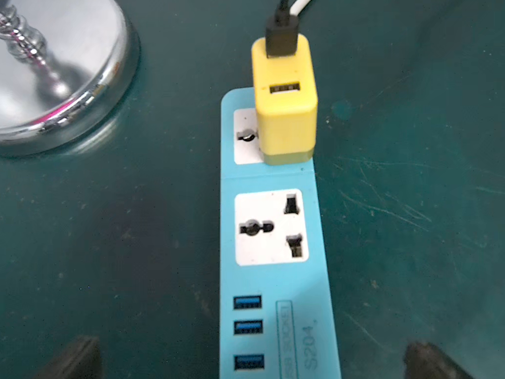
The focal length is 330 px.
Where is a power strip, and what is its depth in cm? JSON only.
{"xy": [276, 295], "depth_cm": 14.0}
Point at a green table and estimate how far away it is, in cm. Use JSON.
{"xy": [501, 269], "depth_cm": 16.3}
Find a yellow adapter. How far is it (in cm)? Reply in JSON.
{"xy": [284, 101], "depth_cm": 13.2}
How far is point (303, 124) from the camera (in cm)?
13.8
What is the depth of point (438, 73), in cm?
21.5
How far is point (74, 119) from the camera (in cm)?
22.3
